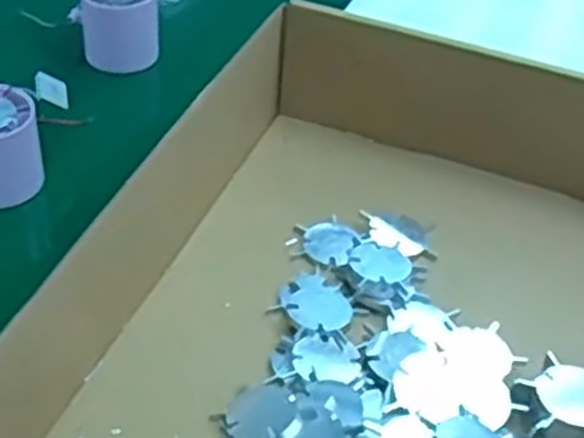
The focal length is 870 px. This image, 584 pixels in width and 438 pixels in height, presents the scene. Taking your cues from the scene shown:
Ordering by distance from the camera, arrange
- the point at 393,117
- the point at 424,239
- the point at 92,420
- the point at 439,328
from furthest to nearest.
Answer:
the point at 393,117, the point at 424,239, the point at 439,328, the point at 92,420

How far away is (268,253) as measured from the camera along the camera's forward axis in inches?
18.72

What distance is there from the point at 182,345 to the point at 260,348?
3.9cm

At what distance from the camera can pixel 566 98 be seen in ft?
1.655

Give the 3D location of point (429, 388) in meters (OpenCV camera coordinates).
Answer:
(0.063, 0.078, 0.402)

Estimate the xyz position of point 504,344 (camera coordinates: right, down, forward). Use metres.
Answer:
(0.102, 0.061, 0.428)

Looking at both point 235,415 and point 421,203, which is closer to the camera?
point 235,415

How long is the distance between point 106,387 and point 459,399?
0.536ft

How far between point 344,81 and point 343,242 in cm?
11.5

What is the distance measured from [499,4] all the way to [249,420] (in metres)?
0.439

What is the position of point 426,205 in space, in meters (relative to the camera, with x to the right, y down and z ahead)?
(0.075, -0.007, 0.505)

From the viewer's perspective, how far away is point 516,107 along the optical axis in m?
0.521

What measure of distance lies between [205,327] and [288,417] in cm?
7.4

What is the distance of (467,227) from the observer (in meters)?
0.495

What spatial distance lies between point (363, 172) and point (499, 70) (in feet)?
0.307

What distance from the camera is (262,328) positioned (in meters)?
0.435

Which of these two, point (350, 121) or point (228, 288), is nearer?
point (228, 288)

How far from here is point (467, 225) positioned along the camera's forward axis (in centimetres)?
49.6

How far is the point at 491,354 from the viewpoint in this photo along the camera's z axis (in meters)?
0.424

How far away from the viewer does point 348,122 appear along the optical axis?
0.560 metres

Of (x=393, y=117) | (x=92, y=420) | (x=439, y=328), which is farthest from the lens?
(x=393, y=117)

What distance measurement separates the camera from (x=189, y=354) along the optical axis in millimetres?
421

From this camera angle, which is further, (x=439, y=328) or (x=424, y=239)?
(x=424, y=239)
